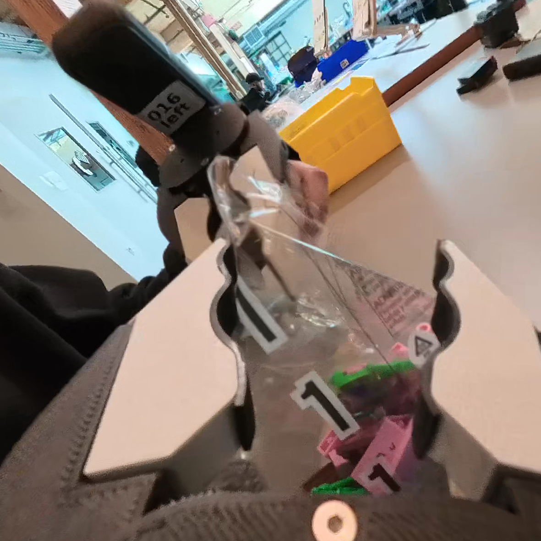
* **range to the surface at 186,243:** 0.229 meters.
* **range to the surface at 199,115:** 0.269 meters.
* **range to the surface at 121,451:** 0.068 meters.
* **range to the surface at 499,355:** 0.073 meters.
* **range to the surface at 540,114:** 0.327 meters.
